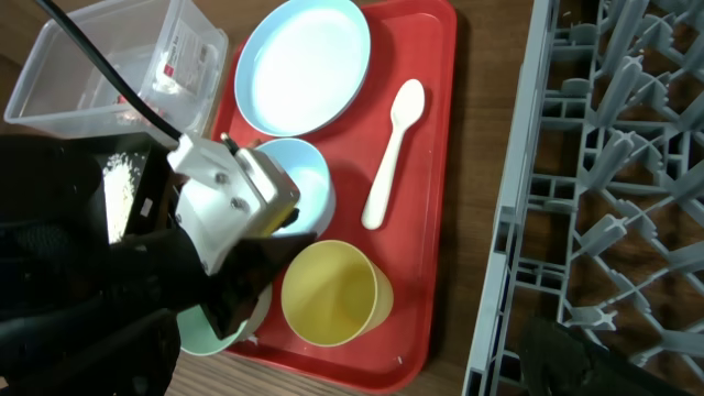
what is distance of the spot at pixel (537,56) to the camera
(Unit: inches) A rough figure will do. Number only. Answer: 9
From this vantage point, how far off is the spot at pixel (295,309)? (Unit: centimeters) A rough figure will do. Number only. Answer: 28
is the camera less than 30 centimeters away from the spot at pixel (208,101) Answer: No
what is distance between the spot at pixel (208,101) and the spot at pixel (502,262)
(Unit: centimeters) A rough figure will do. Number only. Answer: 44
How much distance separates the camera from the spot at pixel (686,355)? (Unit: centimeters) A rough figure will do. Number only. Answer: 23
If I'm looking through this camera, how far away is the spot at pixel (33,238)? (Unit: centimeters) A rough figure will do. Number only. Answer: 13
